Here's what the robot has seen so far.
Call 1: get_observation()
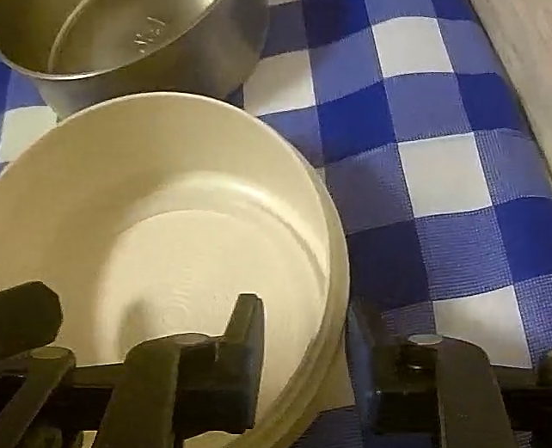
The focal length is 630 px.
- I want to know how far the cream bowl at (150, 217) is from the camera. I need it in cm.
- 19.5 cm
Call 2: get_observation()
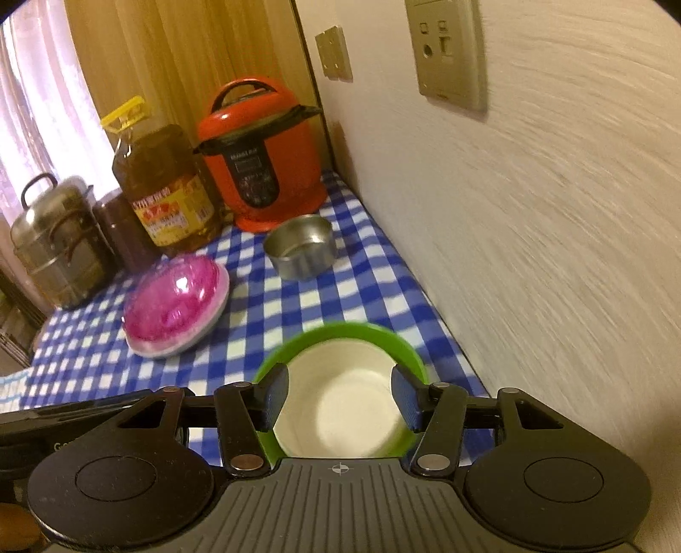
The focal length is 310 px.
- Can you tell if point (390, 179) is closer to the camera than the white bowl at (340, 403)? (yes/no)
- No
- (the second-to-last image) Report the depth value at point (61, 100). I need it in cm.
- 22.6 cm
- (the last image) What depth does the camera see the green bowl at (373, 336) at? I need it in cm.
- 28.2 cm
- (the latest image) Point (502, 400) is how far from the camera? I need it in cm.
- 8.1 cm
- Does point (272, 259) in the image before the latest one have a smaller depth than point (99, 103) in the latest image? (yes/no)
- Yes
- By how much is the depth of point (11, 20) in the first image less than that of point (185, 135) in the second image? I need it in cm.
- 29.2 cm
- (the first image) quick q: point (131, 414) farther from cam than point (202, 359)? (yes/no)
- No
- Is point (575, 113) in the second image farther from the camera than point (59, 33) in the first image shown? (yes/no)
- No
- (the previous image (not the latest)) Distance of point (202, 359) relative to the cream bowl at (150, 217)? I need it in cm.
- 10.3 cm
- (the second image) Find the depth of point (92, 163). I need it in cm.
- 59.0 cm
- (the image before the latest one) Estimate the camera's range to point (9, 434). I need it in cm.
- 6.9 cm
